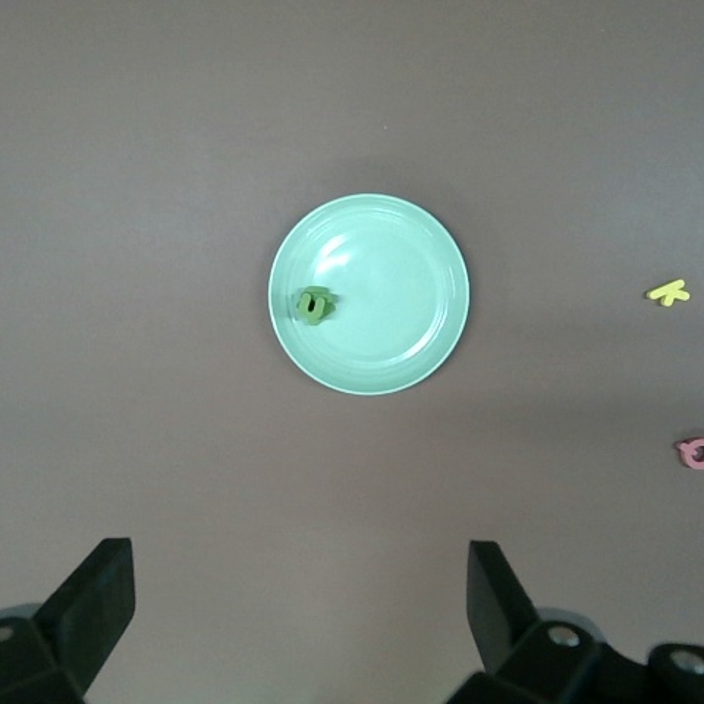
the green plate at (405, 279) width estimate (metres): 0.20
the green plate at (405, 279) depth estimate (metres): 0.58
